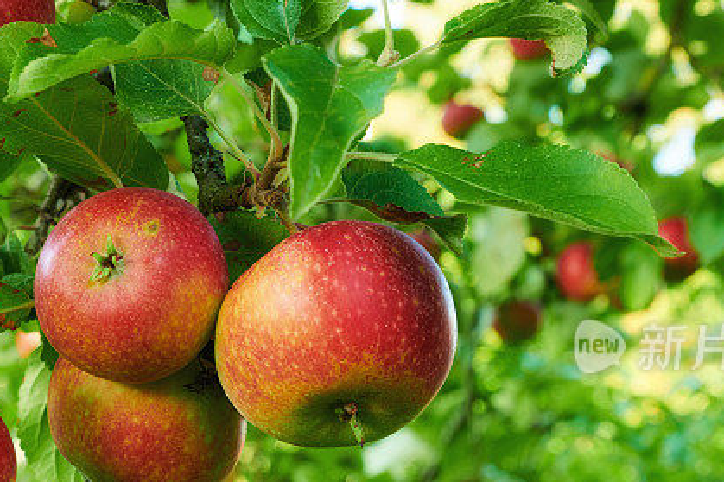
What's the grasp width for the ripe red apple at x=337, y=336 (centimetres)? Digits only.
7.7
I'd like the real length of the green leaf at x=541, y=183, please. Use centimetres. Digits only.
7.6
Next, the distance between the green leaf at x=541, y=183 and the ripe red apple at x=337, y=336. Use centimetres. Digits only.
7.6
